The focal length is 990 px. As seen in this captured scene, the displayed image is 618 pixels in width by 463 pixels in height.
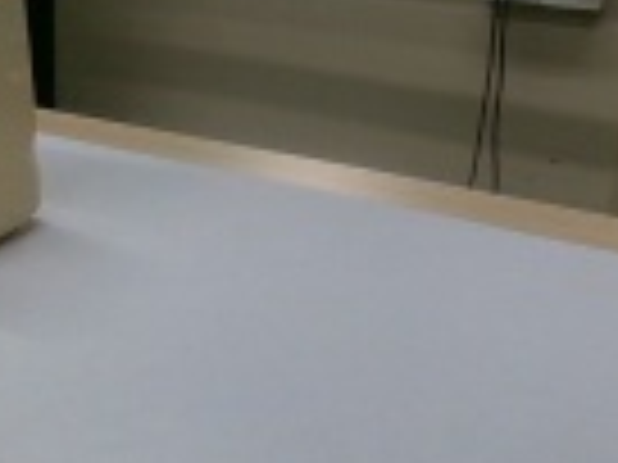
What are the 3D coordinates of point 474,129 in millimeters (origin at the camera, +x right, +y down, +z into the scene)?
(257, -156, 1603)

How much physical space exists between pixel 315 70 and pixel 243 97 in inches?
5.78

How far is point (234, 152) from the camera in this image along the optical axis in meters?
0.64

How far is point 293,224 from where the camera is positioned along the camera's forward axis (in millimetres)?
474

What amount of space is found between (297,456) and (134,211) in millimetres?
215

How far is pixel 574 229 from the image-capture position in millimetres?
533

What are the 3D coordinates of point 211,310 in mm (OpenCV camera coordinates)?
(-39, 32, 388)

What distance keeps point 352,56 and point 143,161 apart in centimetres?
113.4

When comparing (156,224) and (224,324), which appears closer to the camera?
(224,324)

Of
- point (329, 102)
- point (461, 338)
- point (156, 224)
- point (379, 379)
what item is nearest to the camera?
point (379, 379)

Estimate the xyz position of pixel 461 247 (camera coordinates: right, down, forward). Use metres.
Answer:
(0.068, 0.008, 0.455)

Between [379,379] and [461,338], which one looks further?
[461,338]

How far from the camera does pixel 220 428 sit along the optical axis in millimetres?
312

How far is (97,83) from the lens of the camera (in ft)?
6.08

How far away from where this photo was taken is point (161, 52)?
178.0cm

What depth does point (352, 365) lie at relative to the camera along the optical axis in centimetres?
35.3

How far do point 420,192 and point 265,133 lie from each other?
1201 millimetres

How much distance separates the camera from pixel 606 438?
31.7 cm

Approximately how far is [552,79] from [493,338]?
123.2cm

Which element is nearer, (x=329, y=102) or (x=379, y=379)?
(x=379, y=379)

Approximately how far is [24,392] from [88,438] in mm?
37

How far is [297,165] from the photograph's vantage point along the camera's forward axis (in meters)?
0.61

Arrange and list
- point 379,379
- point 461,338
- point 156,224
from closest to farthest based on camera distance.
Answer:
point 379,379 < point 461,338 < point 156,224
